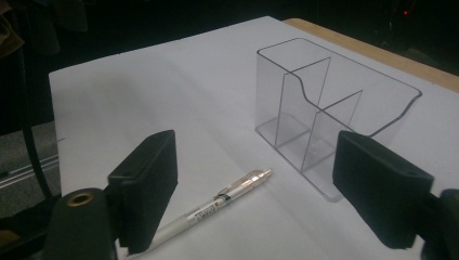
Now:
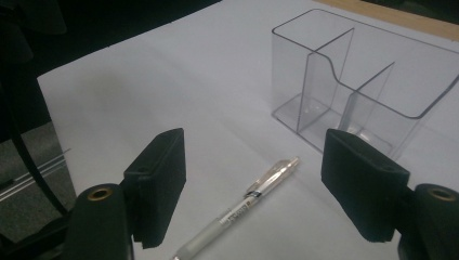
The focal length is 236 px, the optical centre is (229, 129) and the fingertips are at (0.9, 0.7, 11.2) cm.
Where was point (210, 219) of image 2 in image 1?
[178, 215]
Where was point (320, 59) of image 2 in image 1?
[294, 79]
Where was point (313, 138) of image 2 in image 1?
[288, 153]
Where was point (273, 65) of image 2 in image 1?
[257, 83]
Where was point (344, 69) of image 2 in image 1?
[322, 94]
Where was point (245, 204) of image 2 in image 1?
[213, 204]
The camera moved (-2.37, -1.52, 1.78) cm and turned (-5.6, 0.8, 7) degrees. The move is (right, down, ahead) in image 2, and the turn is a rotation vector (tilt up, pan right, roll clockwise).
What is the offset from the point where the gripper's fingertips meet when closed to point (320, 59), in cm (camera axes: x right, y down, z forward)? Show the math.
In image 1: (294, 79)
Lens distortion: small
Without the rotation = (294, 79) rotated by (5.6, -0.8, -7) degrees = (284, 47)
Disparity in x = 284 - 320 = -36 px
Pixels from centre = 284 - 229 = 55 px
Depth = (focal length * move right - pixels from centre * move ahead) / disparity = (236 * (-2.37) - 55 * 1.78) / (-36) = (-559.32 - 97.9) / (-36) = -657.22 / (-36) = 18.3 cm
Right of the camera = (x - centre x) * depth / focal length = (320 - 229) * 18.3 / 236 = 7.1 cm
Down from the camera = (y - centre y) * depth / focal length = (59 - 129) * 18.3 / 236 = -5.4 cm
From the fingertips = (right, down, depth) - fingertips = (7.1, -5.4, 18.3) - (0.9, 0.7, 11.2) = (6.2, -6.1, 7.1) cm
Is that point where the fingertips would close? no
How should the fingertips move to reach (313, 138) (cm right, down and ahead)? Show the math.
In image 1: (288, 153)
Lens distortion: small
Without the rotation = (288, 153) rotated by (5.6, -0.8, -7) degrees = (285, 123)
Disparity in x = 285 - 313 = -28 px
Pixels from centre = 285 - 229 = 56 px
Depth = (focal length * move right - pixels from centre * move ahead) / disparity = (236 * (-2.37) - 56 * 1.78) / (-28) = (-559.32 - 99.68) / (-28) = -659 / (-28) = 23.5 cm
Right of the camera = (x - centre x) * depth / focal length = (313 - 229) * 23.5 / 236 = 8.4 cm
Down from the camera = (y - centre y) * depth / focal length = (138 - 129) * 23.5 / 236 = 0.9 cm
From the fingertips = (right, down, depth) - fingertips = (8.4, 0.9, 23.5) - (0.9, 0.7, 11.2) = (7.5, 0.2, 12.3) cm
Is that point where the fingertips would close? no
